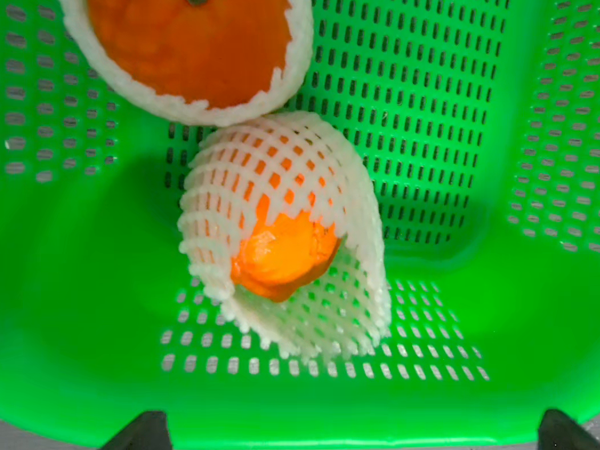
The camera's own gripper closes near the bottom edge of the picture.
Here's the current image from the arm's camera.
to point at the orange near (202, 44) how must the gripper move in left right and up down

left 5 centimeters and up 8 centimeters

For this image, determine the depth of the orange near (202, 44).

12 centimeters

